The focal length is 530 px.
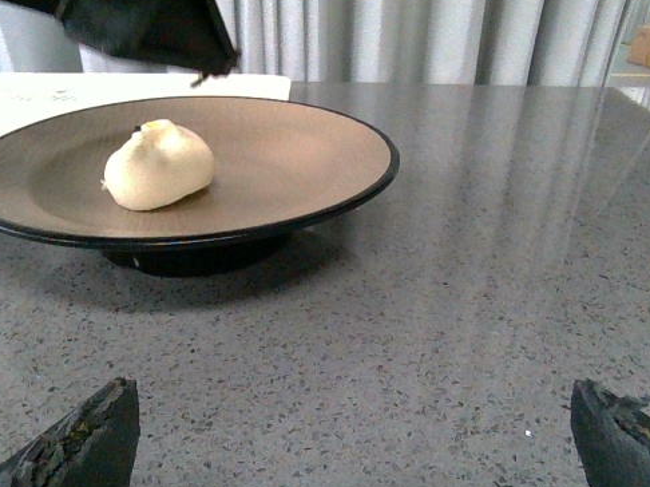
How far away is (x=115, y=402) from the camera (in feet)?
0.280

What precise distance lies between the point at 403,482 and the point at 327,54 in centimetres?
62.5

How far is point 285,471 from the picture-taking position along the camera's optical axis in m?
0.158

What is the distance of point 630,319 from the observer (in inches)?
9.39

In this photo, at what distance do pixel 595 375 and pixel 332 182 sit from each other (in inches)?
6.10

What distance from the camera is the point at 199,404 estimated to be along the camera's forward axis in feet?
0.597

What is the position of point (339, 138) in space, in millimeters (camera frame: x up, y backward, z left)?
(64, -329, -8)

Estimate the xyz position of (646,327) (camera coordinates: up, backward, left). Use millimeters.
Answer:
(-36, -234, -139)

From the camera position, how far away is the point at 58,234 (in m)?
0.196

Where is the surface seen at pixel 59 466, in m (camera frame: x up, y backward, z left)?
(-0.031, -0.070, 0.037)

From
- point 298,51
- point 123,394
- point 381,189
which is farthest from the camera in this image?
point 298,51

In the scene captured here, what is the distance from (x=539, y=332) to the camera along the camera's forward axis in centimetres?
22.7

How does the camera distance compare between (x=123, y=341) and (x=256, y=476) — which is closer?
(x=256, y=476)

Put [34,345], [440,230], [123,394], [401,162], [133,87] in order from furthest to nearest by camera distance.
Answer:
[133,87] > [401,162] > [440,230] > [34,345] > [123,394]

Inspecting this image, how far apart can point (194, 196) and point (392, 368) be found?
15.3 centimetres

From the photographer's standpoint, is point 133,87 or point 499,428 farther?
point 133,87

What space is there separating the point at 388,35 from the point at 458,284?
0.511 meters

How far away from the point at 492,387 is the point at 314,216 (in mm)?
95

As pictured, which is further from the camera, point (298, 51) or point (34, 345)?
point (298, 51)

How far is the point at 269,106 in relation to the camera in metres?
0.370

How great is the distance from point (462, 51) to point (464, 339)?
55.8 cm

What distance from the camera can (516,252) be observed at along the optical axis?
29.3 centimetres

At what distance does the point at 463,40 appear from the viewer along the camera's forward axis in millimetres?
685
